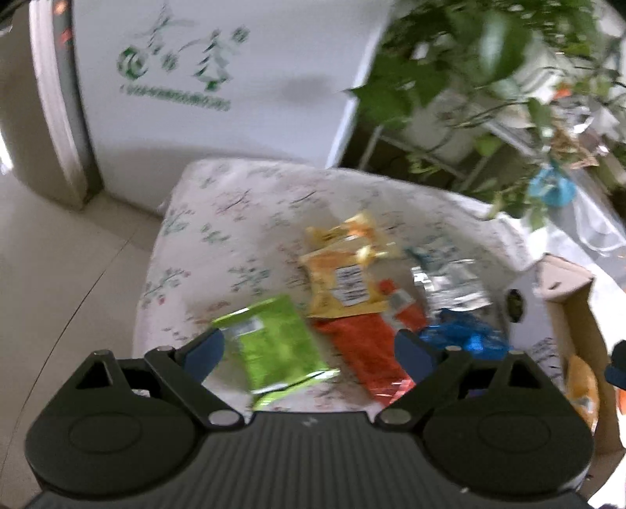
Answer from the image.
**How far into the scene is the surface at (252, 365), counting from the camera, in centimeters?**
I'd estimate 19.9 cm.

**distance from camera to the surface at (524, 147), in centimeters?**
About 28.9 cm from the camera.

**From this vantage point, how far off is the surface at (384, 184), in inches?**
It's about 15.9 in away.

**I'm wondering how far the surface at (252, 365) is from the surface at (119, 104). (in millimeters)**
Approximately 479 mm.

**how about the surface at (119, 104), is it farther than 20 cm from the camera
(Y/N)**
Y

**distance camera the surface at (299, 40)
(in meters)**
It's about 0.250 m away.

